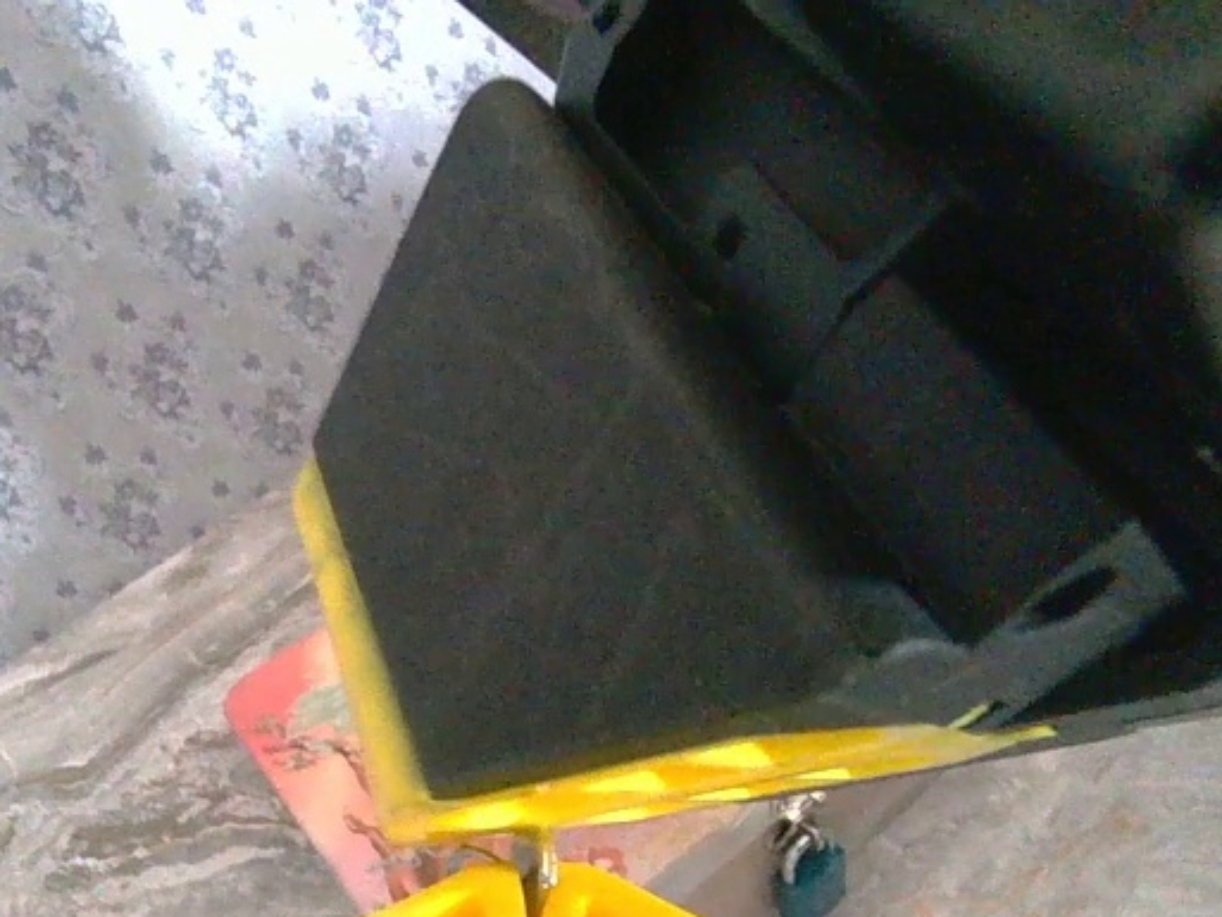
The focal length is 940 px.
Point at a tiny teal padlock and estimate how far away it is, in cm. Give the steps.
Position in the image: (803, 899)
Endpoints: (778, 908), (843, 864)
Span in the image = √((843 - 778)² + (908 - 864)²) = 78 px
True span ≈ 2.5 cm
Distance = focal length · true span / span in the image = 940 · 2.5 / 78 = 30.1 cm
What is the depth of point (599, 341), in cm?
6.1
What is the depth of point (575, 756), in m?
0.059
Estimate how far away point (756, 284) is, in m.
0.061
